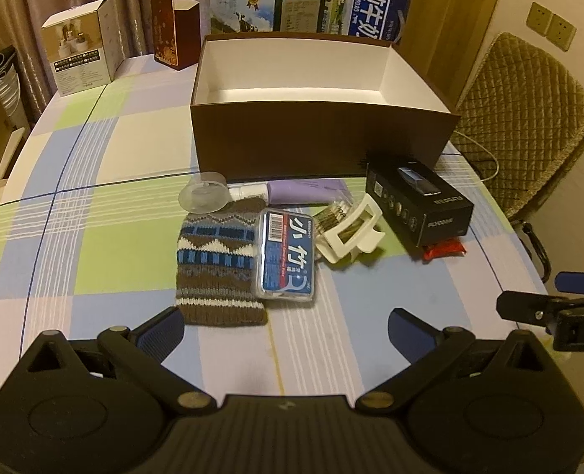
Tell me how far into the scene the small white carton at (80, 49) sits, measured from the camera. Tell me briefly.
Maybe 0.438m.
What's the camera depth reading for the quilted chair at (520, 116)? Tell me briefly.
0.664m, roughly.
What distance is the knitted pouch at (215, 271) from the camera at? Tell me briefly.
Roughly 0.290m from the viewpoint.
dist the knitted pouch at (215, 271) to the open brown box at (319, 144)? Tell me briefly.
Around 0.197m, point to point.
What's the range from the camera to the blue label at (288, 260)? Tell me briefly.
Close to 0.288m.
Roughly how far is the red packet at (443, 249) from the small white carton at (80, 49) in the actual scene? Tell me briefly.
Straight line: 0.735m.
